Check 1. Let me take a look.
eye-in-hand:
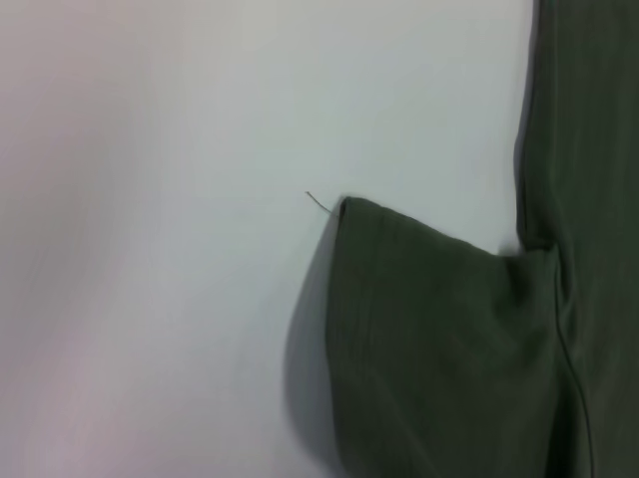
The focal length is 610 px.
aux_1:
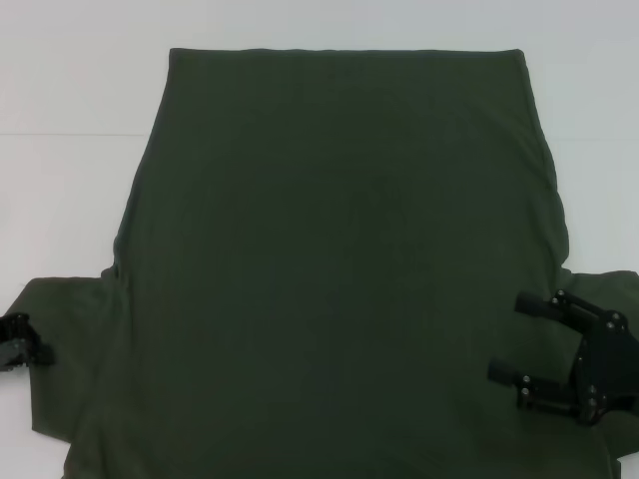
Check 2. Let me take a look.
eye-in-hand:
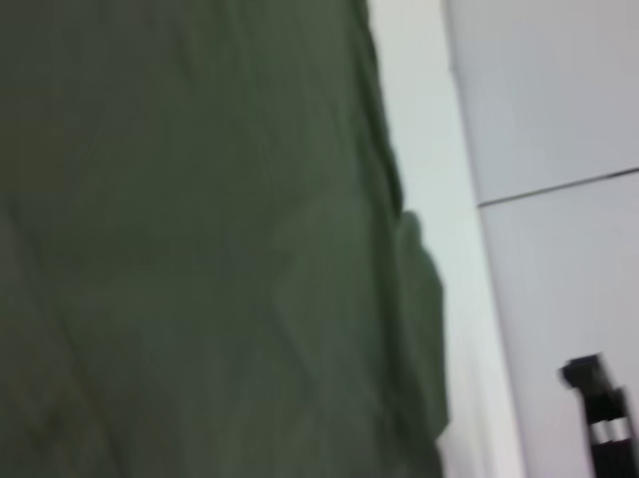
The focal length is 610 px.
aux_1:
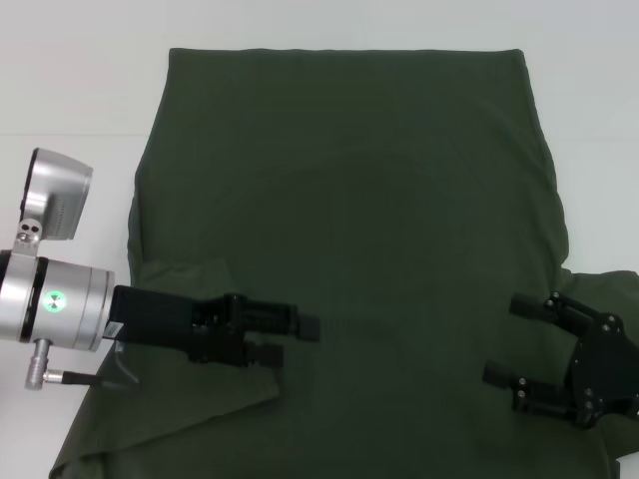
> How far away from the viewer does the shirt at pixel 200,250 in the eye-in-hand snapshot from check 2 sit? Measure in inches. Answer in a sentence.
The range from the camera to the shirt at pixel 200,250 in the eye-in-hand snapshot from check 2 is 10.4 inches.
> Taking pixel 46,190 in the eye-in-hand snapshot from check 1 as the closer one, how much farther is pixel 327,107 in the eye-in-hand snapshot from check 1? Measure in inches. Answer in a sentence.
The extra depth of pixel 327,107 in the eye-in-hand snapshot from check 1 over pixel 46,190 in the eye-in-hand snapshot from check 1 is 2.0 inches.
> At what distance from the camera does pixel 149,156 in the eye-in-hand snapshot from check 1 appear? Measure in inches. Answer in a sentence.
The camera sees pixel 149,156 in the eye-in-hand snapshot from check 1 at a depth of 7.2 inches.
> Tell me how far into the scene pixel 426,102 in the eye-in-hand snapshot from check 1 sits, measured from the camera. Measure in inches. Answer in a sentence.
Relative to the camera, pixel 426,102 in the eye-in-hand snapshot from check 1 sits at a depth of 9.6 inches.
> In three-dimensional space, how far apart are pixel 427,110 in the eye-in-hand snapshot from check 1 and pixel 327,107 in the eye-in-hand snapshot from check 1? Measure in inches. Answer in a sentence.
A string stretched from pixel 427,110 in the eye-in-hand snapshot from check 1 to pixel 327,107 in the eye-in-hand snapshot from check 1 would measure 1.9 inches.
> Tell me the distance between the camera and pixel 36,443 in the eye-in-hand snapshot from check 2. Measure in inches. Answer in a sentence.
Measured from the camera, pixel 36,443 in the eye-in-hand snapshot from check 2 is 7.1 inches away.
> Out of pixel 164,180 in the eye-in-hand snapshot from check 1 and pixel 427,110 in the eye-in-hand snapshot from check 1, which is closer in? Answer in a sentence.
Between pixel 164,180 in the eye-in-hand snapshot from check 1 and pixel 427,110 in the eye-in-hand snapshot from check 1, the one that comes first in depth is pixel 164,180 in the eye-in-hand snapshot from check 1.
